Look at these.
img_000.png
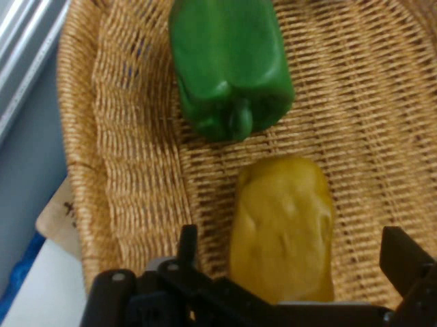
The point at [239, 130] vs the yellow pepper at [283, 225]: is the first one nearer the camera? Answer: no
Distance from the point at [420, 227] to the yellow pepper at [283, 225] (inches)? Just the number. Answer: 3.8
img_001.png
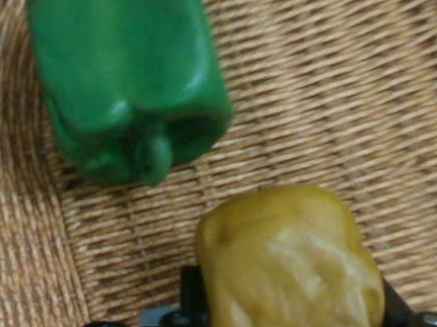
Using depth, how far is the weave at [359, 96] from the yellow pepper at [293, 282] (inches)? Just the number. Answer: 5.4
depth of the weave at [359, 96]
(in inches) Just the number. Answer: 10.6
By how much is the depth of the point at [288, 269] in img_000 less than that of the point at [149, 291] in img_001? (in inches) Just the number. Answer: 1.9
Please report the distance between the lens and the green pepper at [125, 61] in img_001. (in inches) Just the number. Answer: 8.0
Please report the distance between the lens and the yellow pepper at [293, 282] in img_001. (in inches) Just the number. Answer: 6.0
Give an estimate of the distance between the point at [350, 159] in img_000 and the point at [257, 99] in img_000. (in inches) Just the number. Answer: 3.1
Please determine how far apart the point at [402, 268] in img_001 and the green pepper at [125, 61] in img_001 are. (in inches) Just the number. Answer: 5.5
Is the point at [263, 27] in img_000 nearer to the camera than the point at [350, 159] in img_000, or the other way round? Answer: point at [263, 27] in img_000
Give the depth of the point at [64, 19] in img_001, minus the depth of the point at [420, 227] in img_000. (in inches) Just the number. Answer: -1.6
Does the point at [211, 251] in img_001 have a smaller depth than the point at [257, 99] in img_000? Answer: yes
